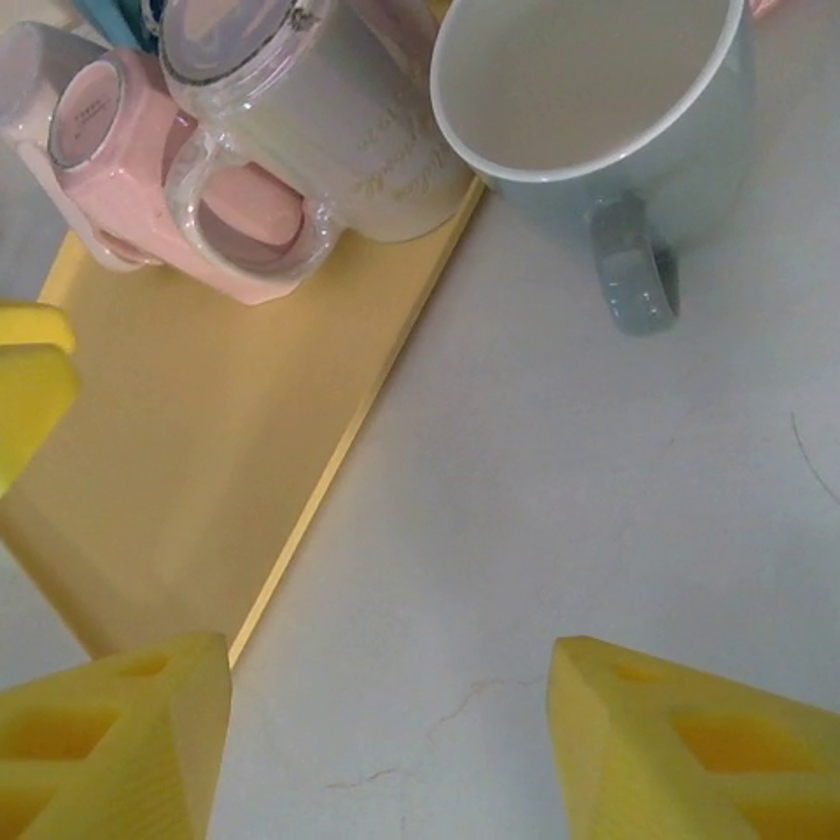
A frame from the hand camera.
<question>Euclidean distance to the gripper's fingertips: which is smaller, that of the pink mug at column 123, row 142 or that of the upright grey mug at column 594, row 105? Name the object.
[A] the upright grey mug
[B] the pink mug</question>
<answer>A</answer>
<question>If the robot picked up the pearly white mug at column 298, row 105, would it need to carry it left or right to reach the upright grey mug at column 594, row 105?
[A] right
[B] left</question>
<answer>A</answer>
